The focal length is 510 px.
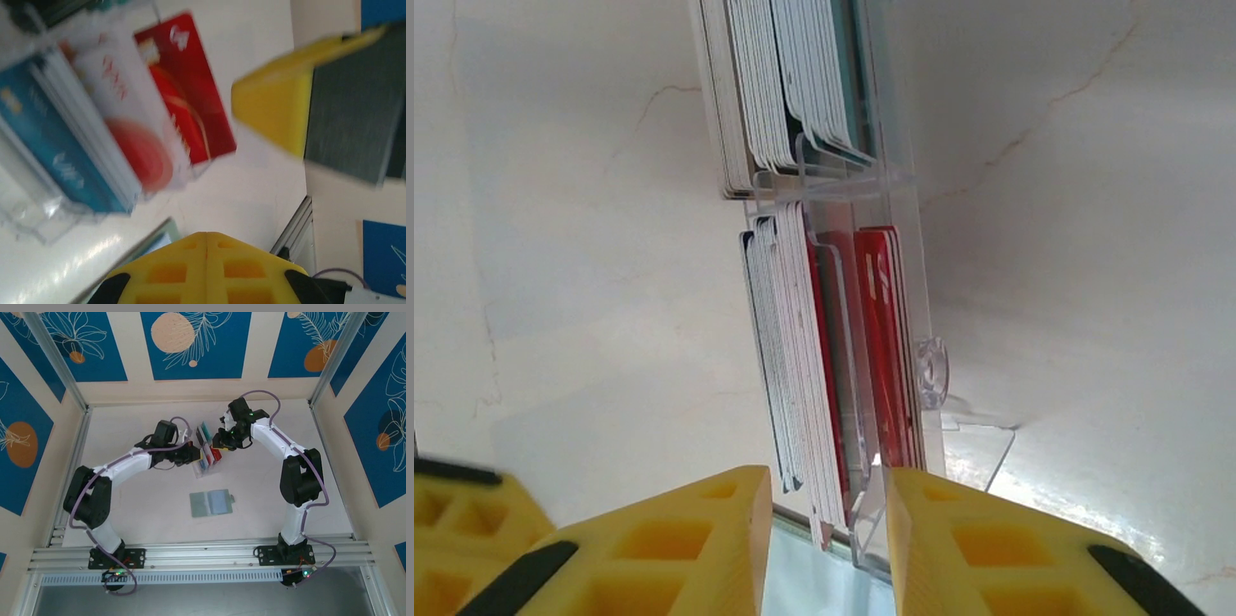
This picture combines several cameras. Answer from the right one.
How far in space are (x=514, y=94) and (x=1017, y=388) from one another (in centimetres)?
36.0

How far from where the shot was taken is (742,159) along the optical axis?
0.574ft

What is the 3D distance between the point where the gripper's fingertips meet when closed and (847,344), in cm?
4.1

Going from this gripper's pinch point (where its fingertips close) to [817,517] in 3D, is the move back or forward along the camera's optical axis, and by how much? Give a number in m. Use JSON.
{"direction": "forward", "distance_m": 0.044}

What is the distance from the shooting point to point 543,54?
0.310 metres

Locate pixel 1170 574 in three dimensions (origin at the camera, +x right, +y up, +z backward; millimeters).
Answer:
(126, -97, -182)

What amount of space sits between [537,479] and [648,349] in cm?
22.1

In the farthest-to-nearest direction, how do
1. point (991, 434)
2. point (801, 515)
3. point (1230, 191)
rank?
1. point (801, 515)
2. point (991, 434)
3. point (1230, 191)

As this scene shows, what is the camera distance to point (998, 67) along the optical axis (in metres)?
0.176

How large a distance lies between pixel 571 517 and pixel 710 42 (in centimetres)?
39.9

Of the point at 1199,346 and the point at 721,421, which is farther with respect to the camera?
the point at 721,421

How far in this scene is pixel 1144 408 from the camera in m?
0.175

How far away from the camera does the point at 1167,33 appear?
5.93 inches

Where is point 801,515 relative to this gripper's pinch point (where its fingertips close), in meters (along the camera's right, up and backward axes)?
(-0.013, -0.078, -0.178)

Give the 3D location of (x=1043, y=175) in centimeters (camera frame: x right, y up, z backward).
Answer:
(7.8, 4.7, -17.6)

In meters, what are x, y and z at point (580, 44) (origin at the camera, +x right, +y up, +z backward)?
(-0.140, 0.153, -0.289)

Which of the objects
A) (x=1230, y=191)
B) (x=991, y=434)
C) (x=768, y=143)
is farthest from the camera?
(x=991, y=434)

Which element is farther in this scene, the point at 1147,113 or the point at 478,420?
the point at 478,420

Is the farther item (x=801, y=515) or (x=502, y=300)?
(x=502, y=300)

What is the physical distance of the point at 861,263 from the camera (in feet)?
0.394

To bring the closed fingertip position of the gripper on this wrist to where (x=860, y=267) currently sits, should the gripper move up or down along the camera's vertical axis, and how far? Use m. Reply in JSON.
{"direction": "up", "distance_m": 0.043}

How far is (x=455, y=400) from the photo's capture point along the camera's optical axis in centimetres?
49.7

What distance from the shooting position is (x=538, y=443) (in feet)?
1.373

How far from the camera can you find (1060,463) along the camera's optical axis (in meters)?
0.194

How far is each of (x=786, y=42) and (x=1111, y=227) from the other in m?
0.124

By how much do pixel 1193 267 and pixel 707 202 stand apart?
210 mm
